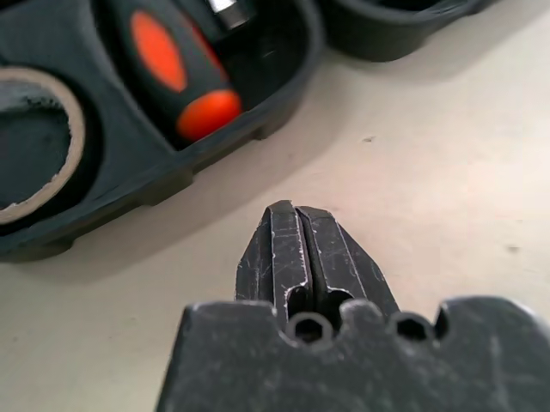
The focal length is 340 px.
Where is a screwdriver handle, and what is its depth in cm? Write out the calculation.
Position in the image: (176, 73)
Edges: (137, 79), (205, 41)
Apparent size = sqrt((205 - 137)^2 + (79 - 41)^2) = 78 px
Physical size ≈ 2.7 cm
Distance = focal length * physical size / apparent size = 340 * 2.7 / 78 = 11.8 cm
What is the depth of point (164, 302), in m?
0.114
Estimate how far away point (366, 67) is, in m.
0.137
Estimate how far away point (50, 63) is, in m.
0.113
